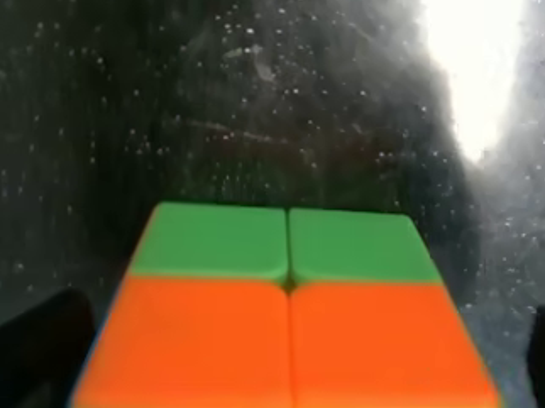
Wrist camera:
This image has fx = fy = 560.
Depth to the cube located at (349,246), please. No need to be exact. Approximately 103mm.
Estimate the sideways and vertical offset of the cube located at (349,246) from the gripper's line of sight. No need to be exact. Needs 5mm right and 7mm up to point at the cube located at (349,246).
